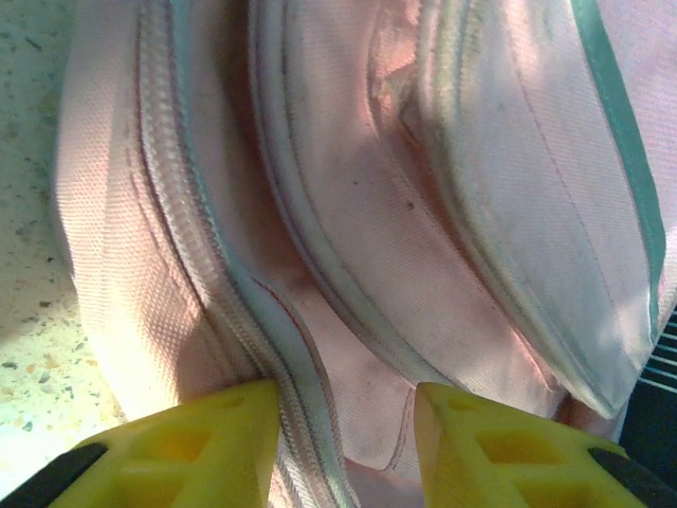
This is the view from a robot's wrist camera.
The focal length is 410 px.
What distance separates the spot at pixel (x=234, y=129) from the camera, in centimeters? 9.3cm
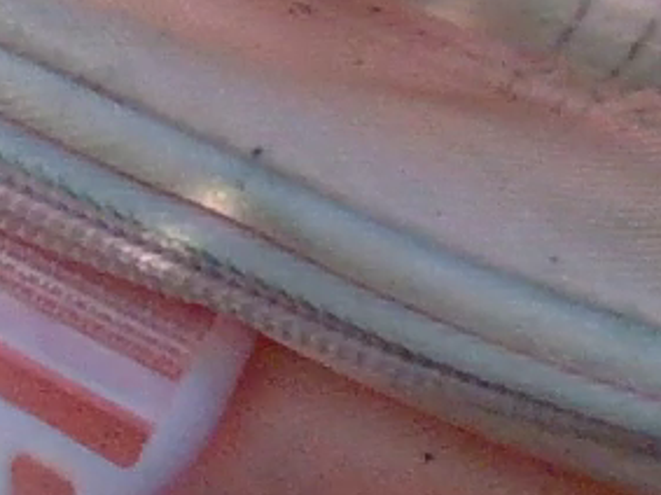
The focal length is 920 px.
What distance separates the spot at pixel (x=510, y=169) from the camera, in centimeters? 7.2cm
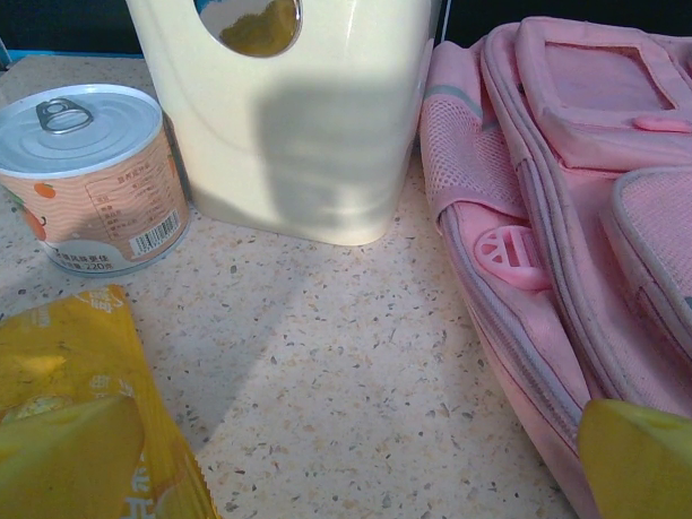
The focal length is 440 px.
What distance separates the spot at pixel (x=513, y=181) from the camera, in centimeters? 23.7cm
